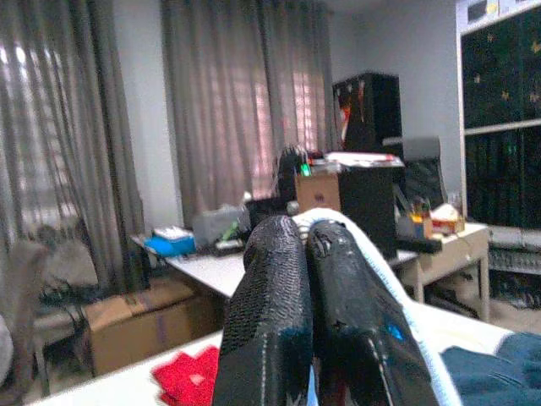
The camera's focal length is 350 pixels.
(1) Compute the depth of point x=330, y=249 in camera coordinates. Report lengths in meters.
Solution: Approximately 0.077m.
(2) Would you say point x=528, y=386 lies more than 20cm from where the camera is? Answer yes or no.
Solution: yes
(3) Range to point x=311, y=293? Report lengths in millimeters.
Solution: The depth is 72mm.
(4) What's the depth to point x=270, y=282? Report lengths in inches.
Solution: Roughly 2.6in.
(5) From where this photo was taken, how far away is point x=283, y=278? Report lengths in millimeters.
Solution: It's 67mm away.
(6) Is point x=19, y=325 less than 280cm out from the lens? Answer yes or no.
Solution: yes
